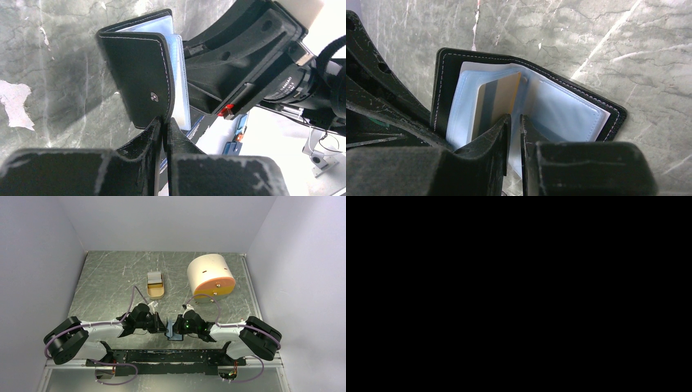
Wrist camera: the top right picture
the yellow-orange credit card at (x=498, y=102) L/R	Left
